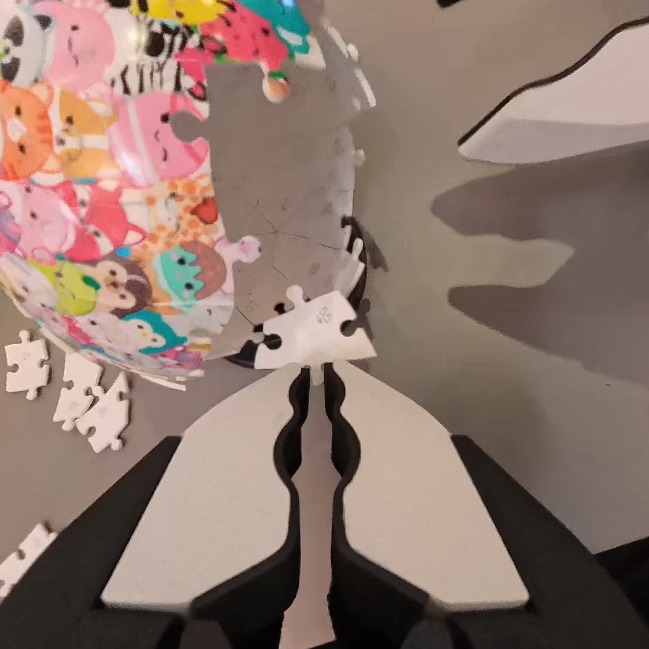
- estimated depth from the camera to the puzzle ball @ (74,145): 9.0 cm
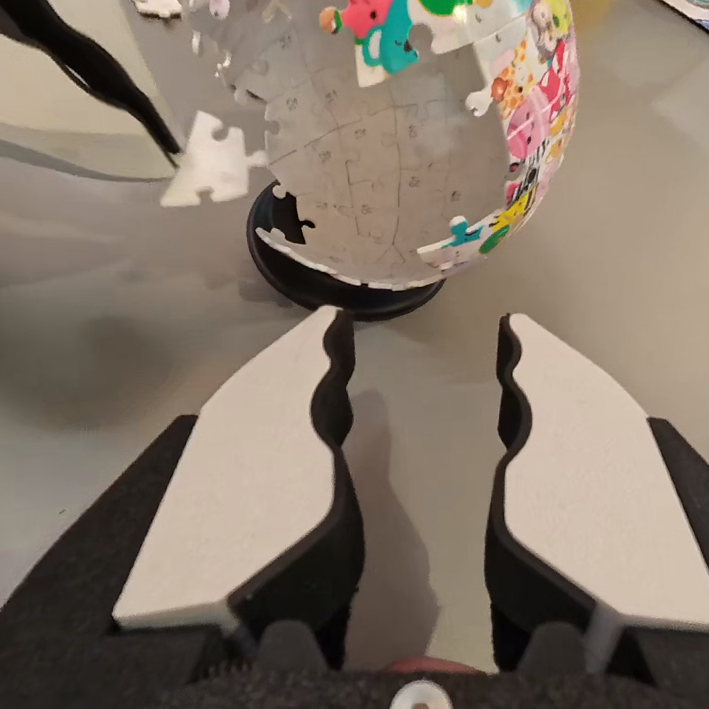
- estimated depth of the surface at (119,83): 15.5 cm
